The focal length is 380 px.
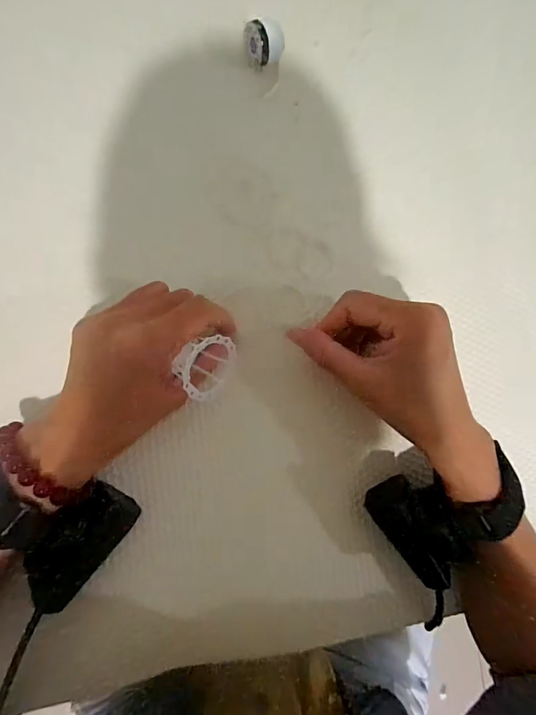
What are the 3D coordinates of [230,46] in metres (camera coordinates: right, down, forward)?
(-0.029, -0.245, 0.296)

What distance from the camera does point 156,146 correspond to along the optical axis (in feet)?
0.86

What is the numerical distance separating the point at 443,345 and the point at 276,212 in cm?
14.9

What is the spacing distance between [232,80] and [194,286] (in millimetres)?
166

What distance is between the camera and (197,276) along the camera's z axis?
0.859 ft

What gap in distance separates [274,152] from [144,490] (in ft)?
0.85

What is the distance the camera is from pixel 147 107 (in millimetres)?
269

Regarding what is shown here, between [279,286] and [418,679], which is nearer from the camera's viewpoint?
[279,286]

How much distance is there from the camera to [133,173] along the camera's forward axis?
252 millimetres

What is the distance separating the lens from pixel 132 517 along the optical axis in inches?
9.74

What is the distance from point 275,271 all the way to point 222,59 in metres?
0.17

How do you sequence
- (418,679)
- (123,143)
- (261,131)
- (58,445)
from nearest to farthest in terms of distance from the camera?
(58,445) → (123,143) → (261,131) → (418,679)

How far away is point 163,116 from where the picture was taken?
27.0 cm

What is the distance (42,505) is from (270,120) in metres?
0.30

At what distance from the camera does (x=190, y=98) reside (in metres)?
0.28

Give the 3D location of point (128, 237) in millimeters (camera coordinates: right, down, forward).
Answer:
(-93, -80, 250)

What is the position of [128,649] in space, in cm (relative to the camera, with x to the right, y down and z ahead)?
(-9.3, 19.5, 25.1)

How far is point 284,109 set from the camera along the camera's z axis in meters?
0.28

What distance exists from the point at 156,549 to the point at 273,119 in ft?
1.06

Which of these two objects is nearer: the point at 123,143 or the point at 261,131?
the point at 123,143

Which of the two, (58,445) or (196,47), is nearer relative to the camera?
(58,445)

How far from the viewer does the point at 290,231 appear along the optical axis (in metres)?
0.28

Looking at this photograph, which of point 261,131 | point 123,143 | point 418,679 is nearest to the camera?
point 123,143
